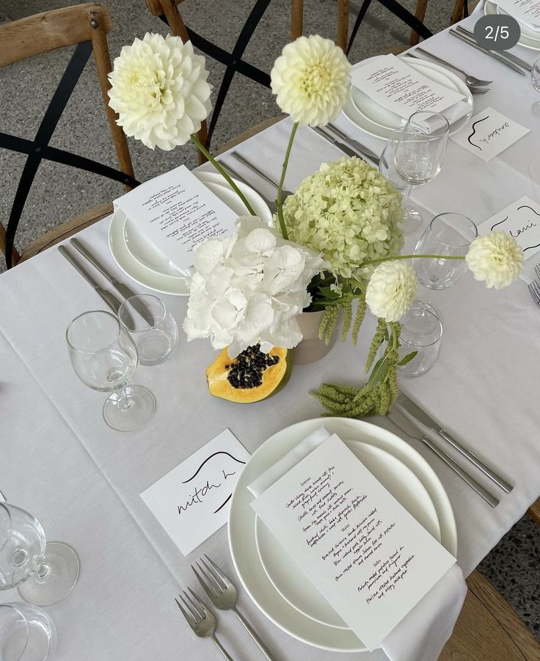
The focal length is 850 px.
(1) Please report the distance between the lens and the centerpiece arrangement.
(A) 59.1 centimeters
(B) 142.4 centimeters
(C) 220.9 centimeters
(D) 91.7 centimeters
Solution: D
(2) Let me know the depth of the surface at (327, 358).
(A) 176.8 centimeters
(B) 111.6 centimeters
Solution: B
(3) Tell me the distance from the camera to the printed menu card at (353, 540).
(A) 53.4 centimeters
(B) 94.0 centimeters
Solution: B
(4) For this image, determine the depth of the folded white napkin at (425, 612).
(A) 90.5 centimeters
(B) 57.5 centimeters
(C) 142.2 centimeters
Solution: A
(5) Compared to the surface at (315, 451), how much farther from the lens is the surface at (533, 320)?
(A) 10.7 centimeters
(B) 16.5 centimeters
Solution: B
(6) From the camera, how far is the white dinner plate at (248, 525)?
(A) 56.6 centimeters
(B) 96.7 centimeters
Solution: B
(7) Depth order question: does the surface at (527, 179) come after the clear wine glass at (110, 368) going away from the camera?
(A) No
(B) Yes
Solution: B
